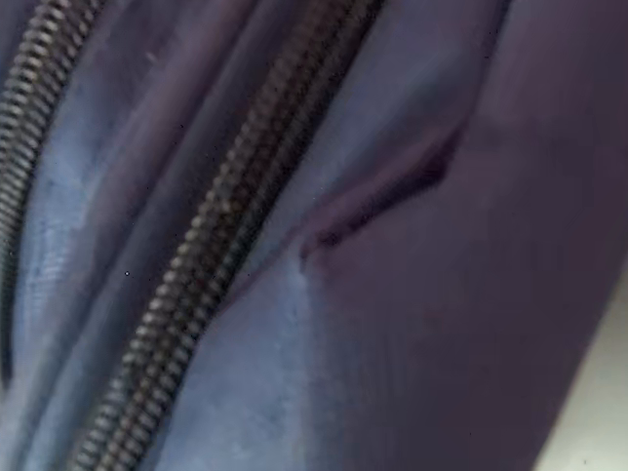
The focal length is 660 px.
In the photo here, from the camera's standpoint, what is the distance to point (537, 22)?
3.18 inches

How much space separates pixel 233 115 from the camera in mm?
81

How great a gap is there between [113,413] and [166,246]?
0.021 metres

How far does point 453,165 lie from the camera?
7.6 cm

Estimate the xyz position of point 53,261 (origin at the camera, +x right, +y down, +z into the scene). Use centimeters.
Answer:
(-3.7, 0.4, 9.2)

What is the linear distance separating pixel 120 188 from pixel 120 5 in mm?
27

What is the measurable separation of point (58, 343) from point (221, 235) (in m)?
0.025

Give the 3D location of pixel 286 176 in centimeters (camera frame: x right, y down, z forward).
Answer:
(-0.3, -0.6, 8.1)

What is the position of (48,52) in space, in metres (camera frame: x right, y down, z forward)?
(-0.036, -0.023, 0.092)

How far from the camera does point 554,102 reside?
0.079 metres

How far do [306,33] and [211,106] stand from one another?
0.014 m

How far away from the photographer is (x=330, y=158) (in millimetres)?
80

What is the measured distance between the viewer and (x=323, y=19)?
3.26 inches

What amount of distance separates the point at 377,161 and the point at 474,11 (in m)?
0.021

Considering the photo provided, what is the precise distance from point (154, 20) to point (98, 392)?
0.155 ft

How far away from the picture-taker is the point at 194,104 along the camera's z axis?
0.082m

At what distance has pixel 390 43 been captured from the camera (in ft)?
0.271

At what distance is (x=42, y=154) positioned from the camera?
0.307ft
